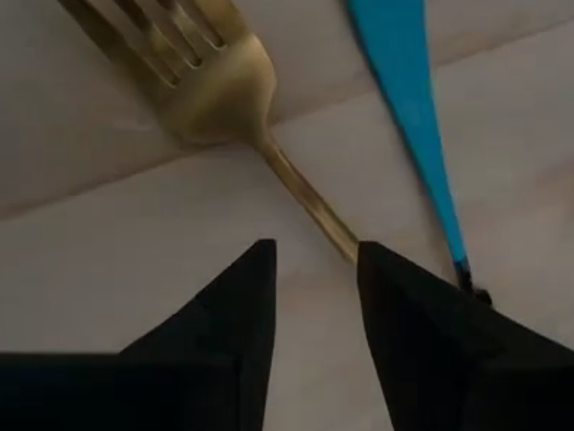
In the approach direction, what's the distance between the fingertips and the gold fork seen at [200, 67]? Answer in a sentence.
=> The fingertips would come level with the gold fork seen at [200, 67] after a forward move of 1.5 centimeters.
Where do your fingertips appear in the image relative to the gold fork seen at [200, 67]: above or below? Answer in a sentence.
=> The fingertips appear below the gold fork seen at [200, 67] in the image.
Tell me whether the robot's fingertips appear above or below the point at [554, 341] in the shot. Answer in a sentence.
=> In the shot, the robot's fingertips are above the point at [554, 341].
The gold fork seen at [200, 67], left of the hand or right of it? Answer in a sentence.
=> Compared with the jaws, the gold fork seen at [200, 67] is off to the left.
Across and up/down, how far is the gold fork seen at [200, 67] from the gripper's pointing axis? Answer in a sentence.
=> The in-plane displacement from the gripper axis to the gold fork seen at [200, 67] amounts to 2.9 centimeters to the left and 4.3 centimeters up.
